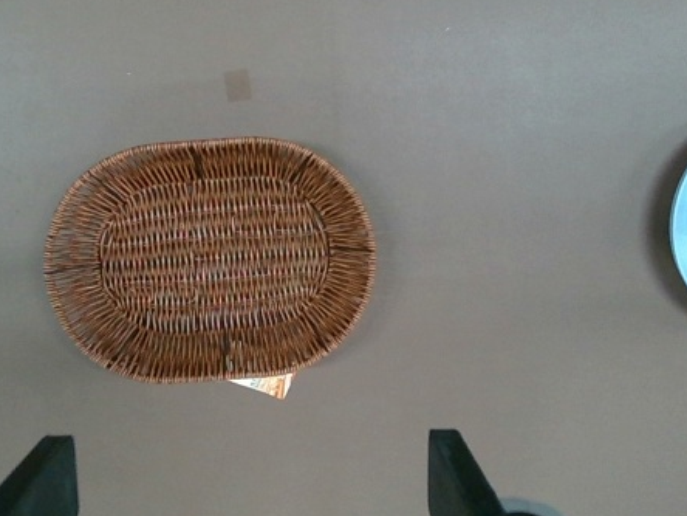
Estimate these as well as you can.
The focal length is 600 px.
Out of pixel (62, 64) and pixel (593, 307), which one is the farther away? Answer in a sentence.
Of pixel (62, 64) and pixel (593, 307), the one with the larger depth is pixel (593, 307).
Out of pixel (314, 227) and pixel (485, 451), which one is the farther away? Answer in a sentence.
Of pixel (314, 227) and pixel (485, 451), the one with the larger depth is pixel (485, 451).
What's the camera's distance to pixel (365, 185) in centimetres? Answer in a sentence.
Pixel (365, 185) appears at a camera distance of 58.5 cm.
Estimate the camera's range to pixel (28, 236). I need it in centimetres. Answer in a sentence.
The estimated depth of pixel (28, 236) from the camera is 55.5 cm.
What's the depth of pixel (457, 183) in this frame in centimetres? Answer in a sentence.
Pixel (457, 183) lies at roughly 59.6 cm from the camera.
Estimate the true distance between pixel (62, 64) and pixel (485, 451). I need it in centimetres. Answer in a sentence.
A string stretched from pixel (62, 64) to pixel (485, 451) would measure 58.4 cm.
How much is the distance from pixel (457, 183) to pixel (593, 307) in centimetres? Answer in a sentence.
In the real scene, pixel (457, 183) and pixel (593, 307) are separated by 19.0 cm, point to point.
